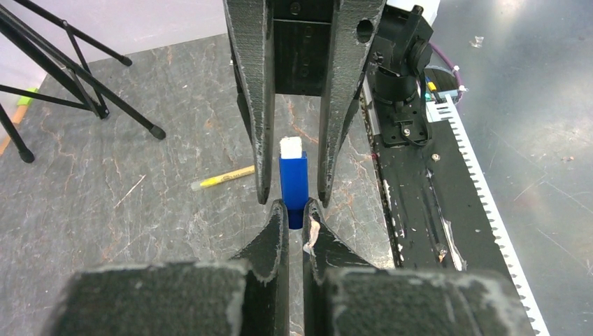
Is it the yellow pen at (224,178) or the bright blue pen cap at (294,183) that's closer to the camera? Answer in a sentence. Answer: The bright blue pen cap sits closer.
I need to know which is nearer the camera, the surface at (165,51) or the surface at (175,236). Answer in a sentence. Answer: The surface at (175,236) is closest.
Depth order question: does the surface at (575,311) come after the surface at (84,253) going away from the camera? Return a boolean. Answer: false
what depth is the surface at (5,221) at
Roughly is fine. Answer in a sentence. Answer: That's 502mm.
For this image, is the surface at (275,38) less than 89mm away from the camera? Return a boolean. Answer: false
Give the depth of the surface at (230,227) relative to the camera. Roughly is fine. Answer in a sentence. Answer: I'd estimate 424mm.
